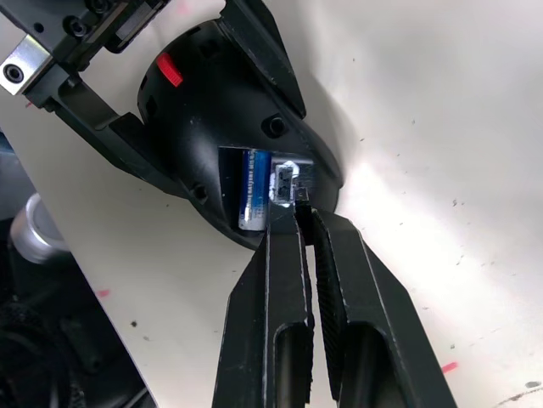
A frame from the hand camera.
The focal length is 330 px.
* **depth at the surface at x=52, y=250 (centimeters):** 33
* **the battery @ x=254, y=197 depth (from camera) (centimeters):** 13
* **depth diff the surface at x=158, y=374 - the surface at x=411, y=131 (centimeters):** 4
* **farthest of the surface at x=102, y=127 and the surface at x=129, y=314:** surface at x=129, y=314
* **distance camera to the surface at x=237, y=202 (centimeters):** 13
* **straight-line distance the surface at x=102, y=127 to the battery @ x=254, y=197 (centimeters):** 7
